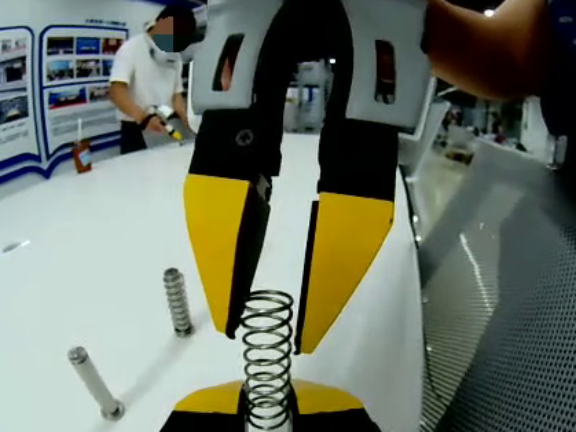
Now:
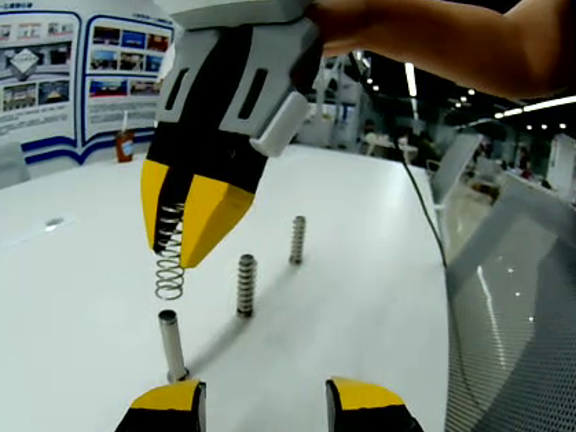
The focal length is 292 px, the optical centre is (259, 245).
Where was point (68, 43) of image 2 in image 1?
[22, 58]
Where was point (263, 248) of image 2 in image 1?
hidden
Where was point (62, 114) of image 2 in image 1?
[23, 131]
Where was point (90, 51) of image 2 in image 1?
[45, 63]
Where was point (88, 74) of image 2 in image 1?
[45, 87]
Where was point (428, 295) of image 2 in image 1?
[400, 282]
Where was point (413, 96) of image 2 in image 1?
hidden
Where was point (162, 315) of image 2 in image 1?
[74, 353]
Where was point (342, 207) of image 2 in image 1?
[304, 191]
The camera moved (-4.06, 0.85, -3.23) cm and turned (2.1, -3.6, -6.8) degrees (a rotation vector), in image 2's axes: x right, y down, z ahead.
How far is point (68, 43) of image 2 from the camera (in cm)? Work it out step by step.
Same point in image 1: (22, 58)
Lens distortion: too large to triangulate
Estimated depth: about 142.2 cm
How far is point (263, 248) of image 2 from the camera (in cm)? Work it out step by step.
Same point in image 1: hidden, so can't triangulate
Estimated depth: about 38.5 cm
